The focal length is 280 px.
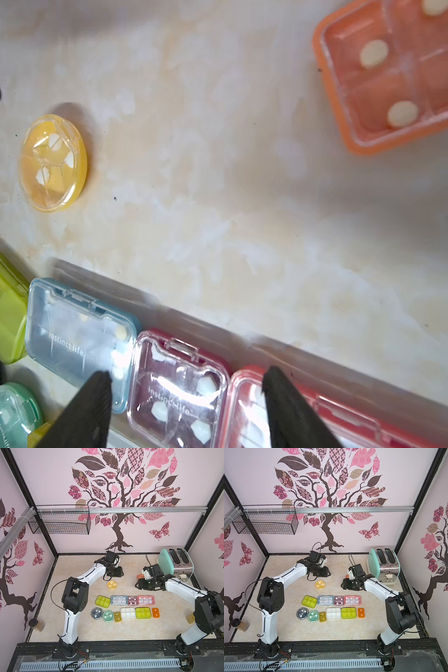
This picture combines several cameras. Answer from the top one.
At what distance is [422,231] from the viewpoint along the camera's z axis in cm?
15.6

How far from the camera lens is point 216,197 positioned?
0.628 feet

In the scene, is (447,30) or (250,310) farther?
(250,310)

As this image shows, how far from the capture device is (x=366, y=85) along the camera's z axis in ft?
0.50

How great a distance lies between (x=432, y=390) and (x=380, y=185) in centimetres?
9.8

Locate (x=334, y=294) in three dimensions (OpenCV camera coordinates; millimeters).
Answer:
(60, 37, 169)

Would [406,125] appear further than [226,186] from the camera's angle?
No

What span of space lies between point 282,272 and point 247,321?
3.7 cm

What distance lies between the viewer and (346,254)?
0.547ft

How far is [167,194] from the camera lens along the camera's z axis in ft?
0.67

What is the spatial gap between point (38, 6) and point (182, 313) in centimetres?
29.2

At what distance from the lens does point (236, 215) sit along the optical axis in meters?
0.19

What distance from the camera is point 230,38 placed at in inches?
7.34

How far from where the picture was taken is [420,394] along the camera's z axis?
6.14 inches

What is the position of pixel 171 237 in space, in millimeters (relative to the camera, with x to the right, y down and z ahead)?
(-39, 9, 203)

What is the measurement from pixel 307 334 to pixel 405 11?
159mm

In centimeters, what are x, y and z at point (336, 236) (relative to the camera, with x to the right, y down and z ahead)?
(6.1, 0.7, 16.8)

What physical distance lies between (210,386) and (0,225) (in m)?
0.26

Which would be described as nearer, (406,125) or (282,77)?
(406,125)

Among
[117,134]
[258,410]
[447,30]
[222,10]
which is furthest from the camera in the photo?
[117,134]

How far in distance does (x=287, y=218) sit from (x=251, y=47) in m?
0.10

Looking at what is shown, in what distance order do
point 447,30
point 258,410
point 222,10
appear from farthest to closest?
1. point 222,10
2. point 258,410
3. point 447,30

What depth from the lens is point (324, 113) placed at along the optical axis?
17.0 centimetres
